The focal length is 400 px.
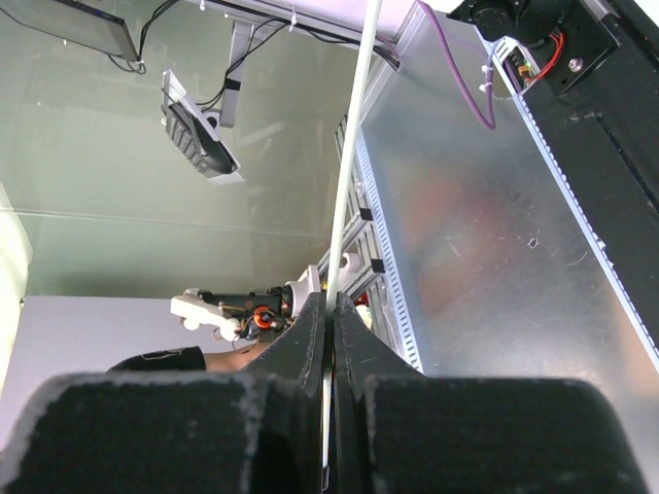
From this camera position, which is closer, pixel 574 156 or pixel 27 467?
pixel 27 467

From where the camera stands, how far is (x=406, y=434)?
3.0 cm

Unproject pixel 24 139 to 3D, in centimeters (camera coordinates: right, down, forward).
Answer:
(-92.7, -33.0, 119.0)

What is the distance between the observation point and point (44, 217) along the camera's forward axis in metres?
1.474

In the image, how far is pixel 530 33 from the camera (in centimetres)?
46.3

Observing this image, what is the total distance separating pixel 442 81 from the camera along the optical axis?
0.675 metres

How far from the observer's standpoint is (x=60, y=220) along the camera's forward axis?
59.12 inches

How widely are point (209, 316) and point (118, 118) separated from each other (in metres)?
0.724

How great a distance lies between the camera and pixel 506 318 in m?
0.516

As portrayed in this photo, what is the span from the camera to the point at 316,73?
1.184 m

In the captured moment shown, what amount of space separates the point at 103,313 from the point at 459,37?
1889 mm

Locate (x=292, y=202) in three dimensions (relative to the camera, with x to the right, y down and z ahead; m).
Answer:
(-0.174, -0.201, 1.704)

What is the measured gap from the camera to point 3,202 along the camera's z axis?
1367 millimetres

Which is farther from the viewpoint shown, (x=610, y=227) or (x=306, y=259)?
(x=306, y=259)

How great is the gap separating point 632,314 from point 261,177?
1335mm

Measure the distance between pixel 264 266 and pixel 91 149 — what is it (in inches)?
39.19
